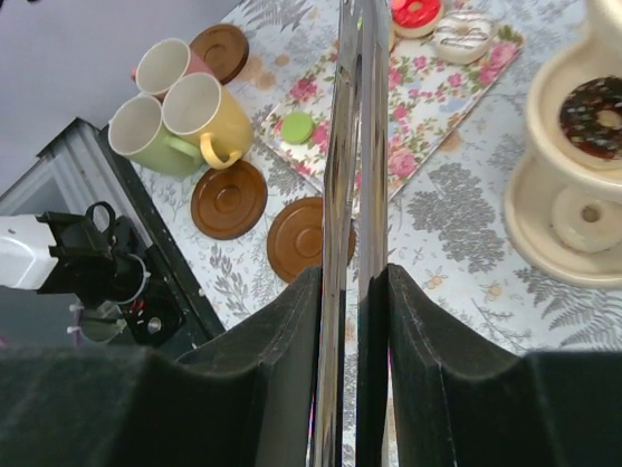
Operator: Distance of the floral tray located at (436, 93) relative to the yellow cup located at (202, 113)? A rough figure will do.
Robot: 11 inches.
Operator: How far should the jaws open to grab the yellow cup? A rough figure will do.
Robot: 3 inches.
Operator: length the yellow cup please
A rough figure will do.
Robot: 5 inches.
